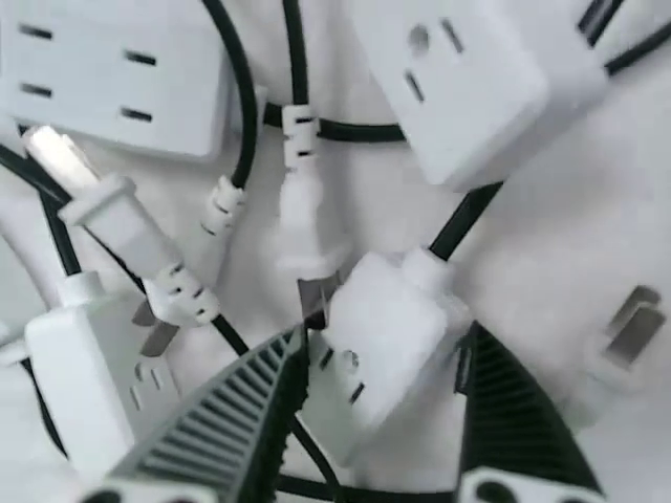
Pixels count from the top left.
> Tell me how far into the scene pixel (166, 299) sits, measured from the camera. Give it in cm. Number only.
12.2
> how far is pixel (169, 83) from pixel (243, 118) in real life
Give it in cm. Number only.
1.8
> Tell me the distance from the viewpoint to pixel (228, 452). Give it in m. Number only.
0.088
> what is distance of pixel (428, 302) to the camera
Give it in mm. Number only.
113
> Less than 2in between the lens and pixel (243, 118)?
No
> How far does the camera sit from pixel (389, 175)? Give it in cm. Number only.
11.3
